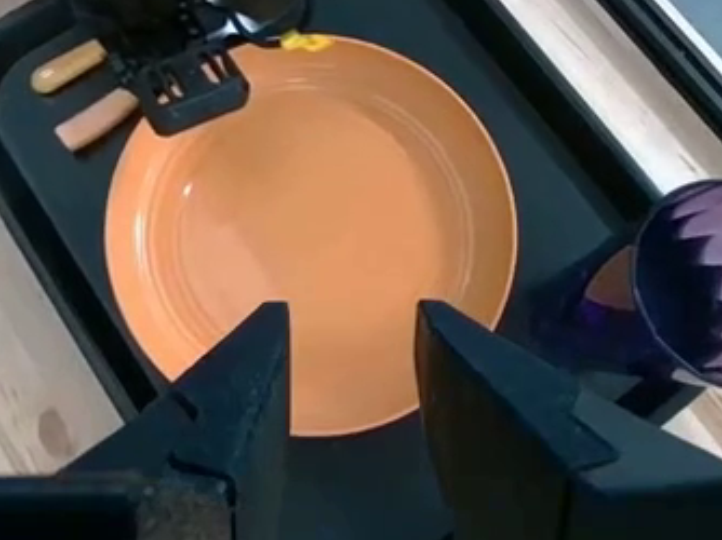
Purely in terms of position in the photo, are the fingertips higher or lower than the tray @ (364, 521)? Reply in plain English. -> The fingertips are higher in the photo.
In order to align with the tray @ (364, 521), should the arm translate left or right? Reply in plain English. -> Horizontally, the tray @ (364, 521) is offset from the gripper to the right.
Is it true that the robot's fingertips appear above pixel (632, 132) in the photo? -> No.
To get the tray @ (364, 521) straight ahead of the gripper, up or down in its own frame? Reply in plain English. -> To aim directly at the tray @ (364, 521), the end effector must shift, in its own frame, down.
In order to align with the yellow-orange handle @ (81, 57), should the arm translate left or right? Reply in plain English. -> Horizontally, the yellow-orange handle @ (81, 57) is offset from the gripper to the left.
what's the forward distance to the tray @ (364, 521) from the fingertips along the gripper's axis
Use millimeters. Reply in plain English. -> The axial distance from the jaws to the tray @ (364, 521) is 227 mm.
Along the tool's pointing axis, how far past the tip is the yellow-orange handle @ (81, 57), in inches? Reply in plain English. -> Along where the gripper points, the separation between its tips and the yellow-orange handle @ (81, 57) is 15.4 in.
